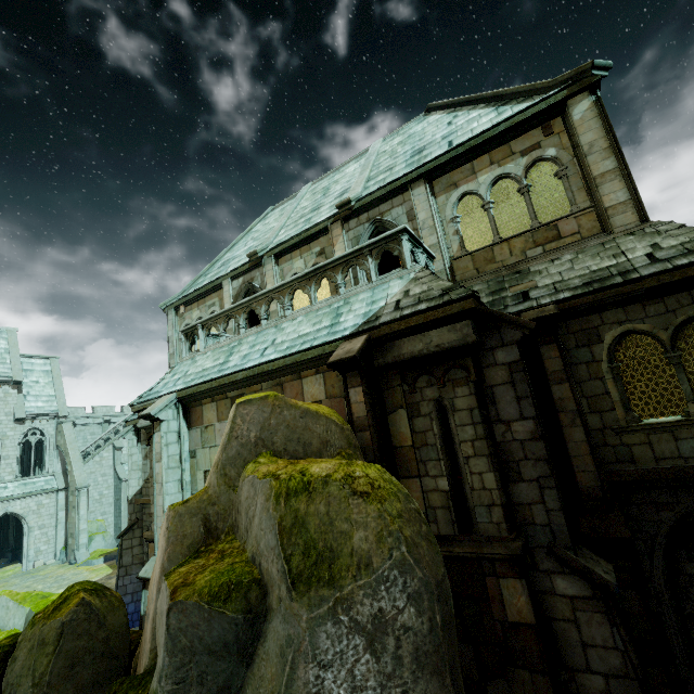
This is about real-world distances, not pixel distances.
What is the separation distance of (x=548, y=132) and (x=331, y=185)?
952 centimetres

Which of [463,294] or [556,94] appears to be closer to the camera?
[463,294]

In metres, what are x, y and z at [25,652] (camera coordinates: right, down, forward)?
(-4.86, 4.61, 5.24)

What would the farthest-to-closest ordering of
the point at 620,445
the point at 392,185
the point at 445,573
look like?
the point at 392,185
the point at 620,445
the point at 445,573

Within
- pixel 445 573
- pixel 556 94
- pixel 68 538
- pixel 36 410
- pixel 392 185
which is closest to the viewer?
pixel 445 573

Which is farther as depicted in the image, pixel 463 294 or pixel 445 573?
pixel 463 294

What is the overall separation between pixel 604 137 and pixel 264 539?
11.0m

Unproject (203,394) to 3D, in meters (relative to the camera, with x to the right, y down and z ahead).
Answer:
(-4.24, 1.39, 10.24)

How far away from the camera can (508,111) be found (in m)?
10.4

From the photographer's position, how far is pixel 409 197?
11047 mm

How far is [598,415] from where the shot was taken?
7070mm

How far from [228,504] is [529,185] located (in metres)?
10.3

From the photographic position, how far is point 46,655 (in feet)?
16.7

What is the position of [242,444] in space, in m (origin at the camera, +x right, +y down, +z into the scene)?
(-1.74, 1.62, 5.78)

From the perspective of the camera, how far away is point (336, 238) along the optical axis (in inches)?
488

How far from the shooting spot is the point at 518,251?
364 inches

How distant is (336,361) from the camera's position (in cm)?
678

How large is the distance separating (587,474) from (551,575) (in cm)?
219

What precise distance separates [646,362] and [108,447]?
44.3 metres

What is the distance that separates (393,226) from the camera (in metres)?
11.3

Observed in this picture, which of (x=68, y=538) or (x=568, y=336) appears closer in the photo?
(x=568, y=336)

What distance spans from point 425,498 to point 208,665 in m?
4.27

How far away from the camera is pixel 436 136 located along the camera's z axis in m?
12.6
